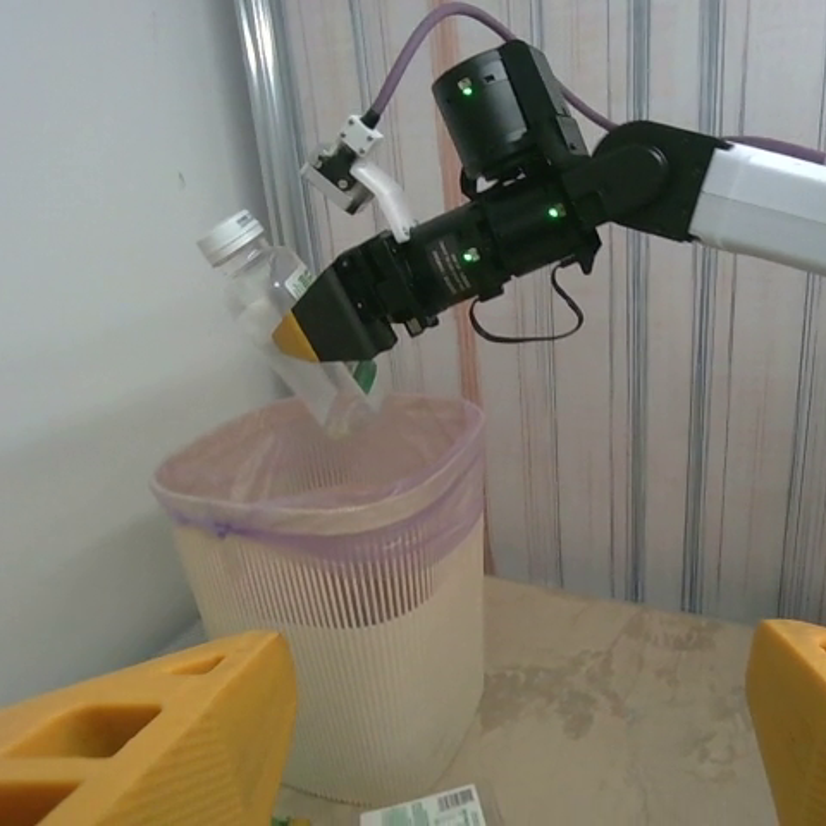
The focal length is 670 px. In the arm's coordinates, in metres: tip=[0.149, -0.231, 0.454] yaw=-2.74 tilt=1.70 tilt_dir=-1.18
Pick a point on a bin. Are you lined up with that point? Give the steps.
Bin: pixel (338, 603)
Spot straight below the gripper: below the image
Gap right in the image ≈ -0.142 m
Gap up in the image ≈ 0.338 m
Image right, in the arm's axes = (cos(yaw), sin(yaw)) = (cos(-2.74), sin(-2.74)) = (-0.920, -0.391)
Image up, in the arm's axes = (-sin(yaw), cos(yaw)) = (0.391, -0.920)
Move = gap right × image right + gap up × image up = -0.142 × (-0.920, -0.391) + 0.338 × (0.391, -0.920) = (0.263, -0.255) m
Target = tip + move = (0.149, -0.231) + (0.263, -0.255) = (0.412, -0.486) m
Length of the move = √(0.263² + (-0.255)²) = 0.366 m
Lined up (within 0.02 m)? 0.366 ≥ 0.02, so no
